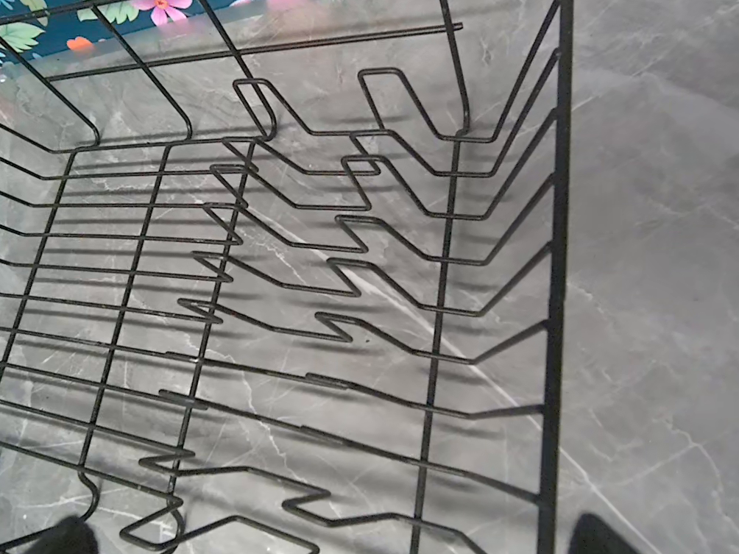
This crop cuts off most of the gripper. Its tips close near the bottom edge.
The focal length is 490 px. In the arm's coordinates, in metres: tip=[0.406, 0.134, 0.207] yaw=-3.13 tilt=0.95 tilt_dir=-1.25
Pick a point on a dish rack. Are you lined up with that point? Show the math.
Dish rack: at (191, 307)
Where the gripper would land if lowered straight down: (468, 508)
Error right in the image: about -0.174 m
Error up in the image: about 0.121 m
Image right, in the arm's axes = (cos(yaw), sin(yaw)) = (cos(-3.13), sin(-3.13)) = (-1.000, -0.012)
Image up, in the arm's axes = (-sin(yaw), cos(yaw)) = (0.012, -1.000)
Move = error right * image right + error up * image up = -0.174 * (-1.000, -0.012) + 0.121 * (0.012, -1.000) = (0.175, -0.119) m
Goal = tip + move = (0.406, 0.134) + (0.175, -0.119) = (0.581, 0.015) m
Distance to move = sqrt(0.175^2 + (-0.119)^2) = 0.212 m
Lined up (within 0.02 m)? 0.212 >= 0.02, so no
